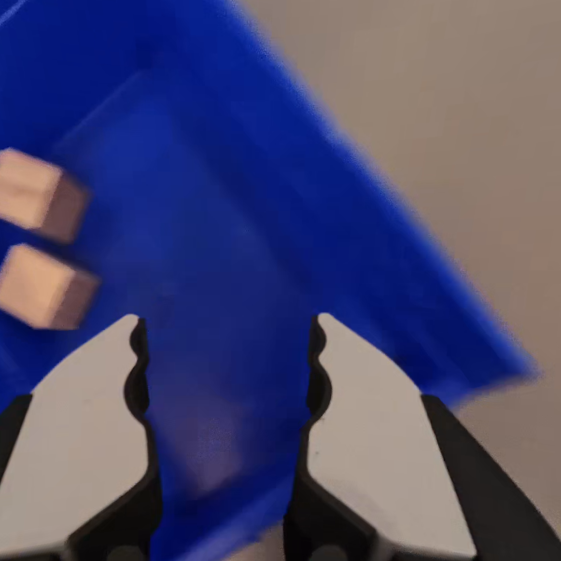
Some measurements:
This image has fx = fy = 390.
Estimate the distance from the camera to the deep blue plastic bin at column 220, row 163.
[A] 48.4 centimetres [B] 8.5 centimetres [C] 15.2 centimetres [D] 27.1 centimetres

[D]

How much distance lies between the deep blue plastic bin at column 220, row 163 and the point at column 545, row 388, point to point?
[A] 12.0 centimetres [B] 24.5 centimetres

[B]

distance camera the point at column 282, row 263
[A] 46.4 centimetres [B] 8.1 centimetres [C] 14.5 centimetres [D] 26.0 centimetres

[D]

